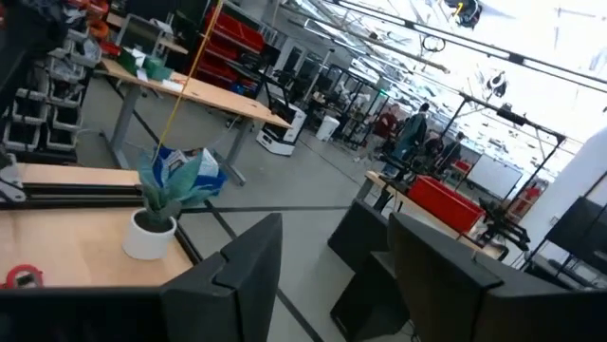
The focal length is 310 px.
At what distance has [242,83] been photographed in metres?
4.86

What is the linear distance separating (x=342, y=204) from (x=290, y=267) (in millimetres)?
1862

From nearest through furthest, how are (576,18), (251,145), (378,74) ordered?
(576,18), (251,145), (378,74)

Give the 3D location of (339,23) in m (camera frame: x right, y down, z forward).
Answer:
(0.595, -2.599, 5.310)

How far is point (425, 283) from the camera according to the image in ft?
0.26

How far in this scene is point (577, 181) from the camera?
3.33 m

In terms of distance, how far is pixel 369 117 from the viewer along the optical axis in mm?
5367

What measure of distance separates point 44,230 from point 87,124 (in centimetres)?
258.4

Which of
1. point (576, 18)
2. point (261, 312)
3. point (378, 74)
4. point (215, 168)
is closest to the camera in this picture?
point (261, 312)

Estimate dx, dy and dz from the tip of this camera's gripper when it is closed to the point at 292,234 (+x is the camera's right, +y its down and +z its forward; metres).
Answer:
(-0.124, 0.546, 2.723)

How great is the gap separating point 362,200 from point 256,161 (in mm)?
1654

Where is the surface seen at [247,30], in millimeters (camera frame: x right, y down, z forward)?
(-954, -2341, 5040)

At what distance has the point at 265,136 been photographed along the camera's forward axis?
4.79 meters

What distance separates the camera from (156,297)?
3.5 cm

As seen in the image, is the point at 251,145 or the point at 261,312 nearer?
the point at 261,312

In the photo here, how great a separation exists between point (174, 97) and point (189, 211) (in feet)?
9.31

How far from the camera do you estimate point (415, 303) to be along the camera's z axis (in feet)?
0.28

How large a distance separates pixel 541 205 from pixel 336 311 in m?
2.97

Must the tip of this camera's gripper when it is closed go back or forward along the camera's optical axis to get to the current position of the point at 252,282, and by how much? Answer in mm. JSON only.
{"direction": "back", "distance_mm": 40}

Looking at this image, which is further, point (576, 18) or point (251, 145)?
point (251, 145)

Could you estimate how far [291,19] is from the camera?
531.3cm

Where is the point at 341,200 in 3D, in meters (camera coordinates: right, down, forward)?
(0.512, 0.387, 4.245)

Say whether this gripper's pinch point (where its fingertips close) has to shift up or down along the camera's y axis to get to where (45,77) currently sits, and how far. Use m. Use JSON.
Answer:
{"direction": "up", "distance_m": 0.590}

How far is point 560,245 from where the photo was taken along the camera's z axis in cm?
205.0

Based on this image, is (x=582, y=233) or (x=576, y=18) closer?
(x=582, y=233)

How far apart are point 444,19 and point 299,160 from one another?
9.369 feet

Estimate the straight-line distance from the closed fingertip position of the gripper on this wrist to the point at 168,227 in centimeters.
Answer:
67.6
